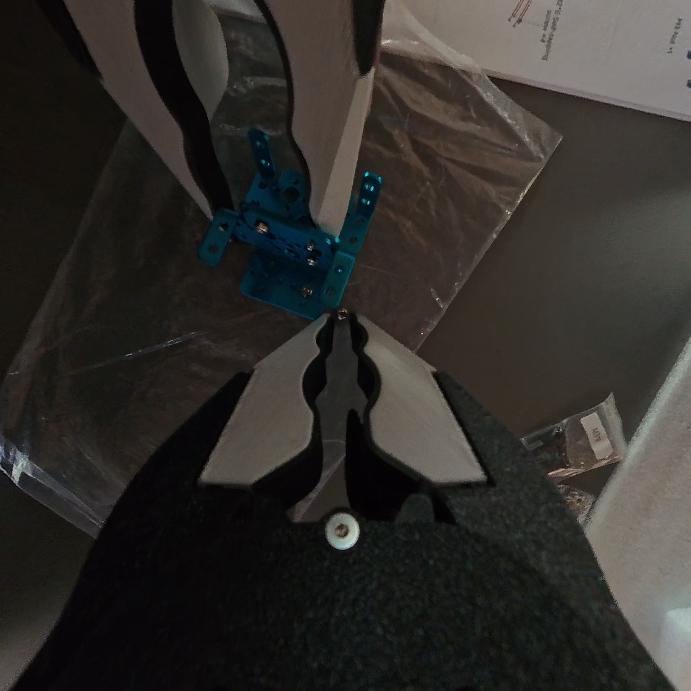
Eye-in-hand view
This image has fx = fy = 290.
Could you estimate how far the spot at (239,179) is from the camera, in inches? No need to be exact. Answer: about 6 in
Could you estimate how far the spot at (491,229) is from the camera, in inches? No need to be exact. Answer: about 6 in
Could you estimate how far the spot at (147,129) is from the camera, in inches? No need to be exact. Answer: about 4 in
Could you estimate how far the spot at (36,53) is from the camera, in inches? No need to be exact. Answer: about 5 in
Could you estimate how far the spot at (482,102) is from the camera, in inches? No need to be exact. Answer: about 5 in
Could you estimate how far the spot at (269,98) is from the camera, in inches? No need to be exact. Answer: about 5 in
